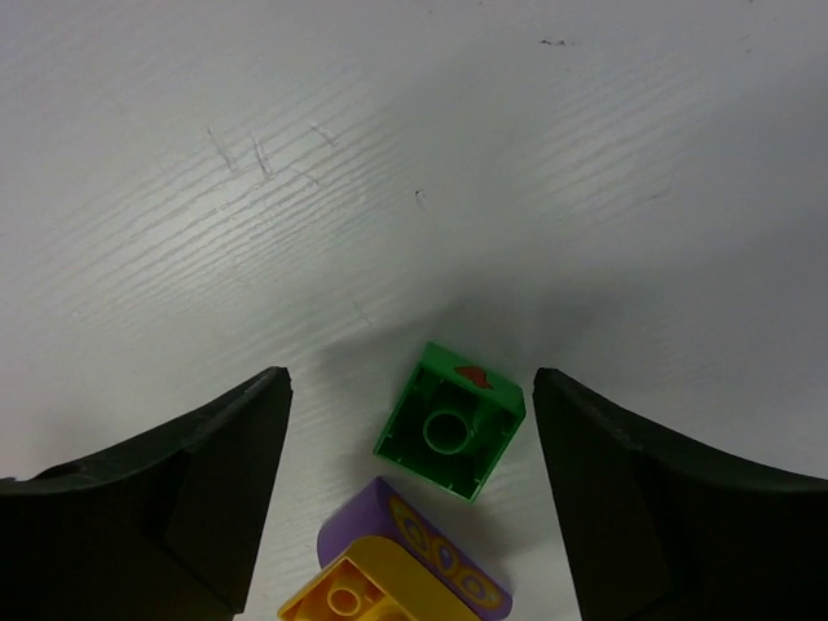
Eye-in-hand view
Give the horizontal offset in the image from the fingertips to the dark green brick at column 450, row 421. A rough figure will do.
I need to move sideways to line up with the dark green brick at column 450, row 421, and the move is 0.01 m right.

